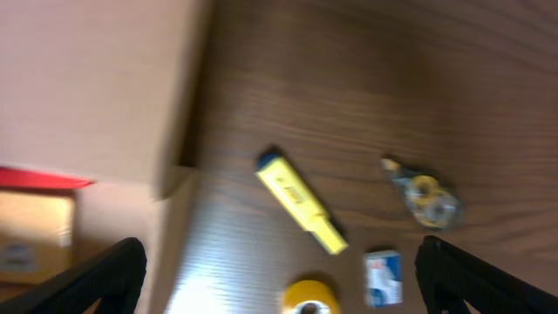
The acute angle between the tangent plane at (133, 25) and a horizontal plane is 5 deg.
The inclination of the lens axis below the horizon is 81 deg.
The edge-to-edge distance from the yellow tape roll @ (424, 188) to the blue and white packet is 0.050 m.
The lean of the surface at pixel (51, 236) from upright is 88 deg.
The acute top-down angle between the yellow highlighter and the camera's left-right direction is 51 deg.
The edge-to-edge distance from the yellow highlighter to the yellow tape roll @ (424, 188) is 0.074 m.
